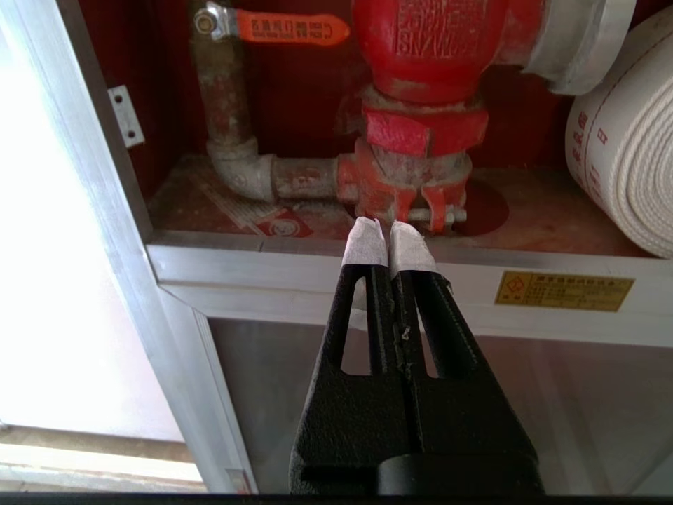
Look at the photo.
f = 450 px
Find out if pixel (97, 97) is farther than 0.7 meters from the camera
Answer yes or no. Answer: no
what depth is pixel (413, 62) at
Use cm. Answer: 27.7 centimeters
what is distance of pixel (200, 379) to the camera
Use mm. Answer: 455 millimeters
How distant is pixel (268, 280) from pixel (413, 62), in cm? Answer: 18.6 centimeters
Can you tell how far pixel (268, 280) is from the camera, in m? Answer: 0.354 meters
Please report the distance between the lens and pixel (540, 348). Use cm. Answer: 36.7 centimeters
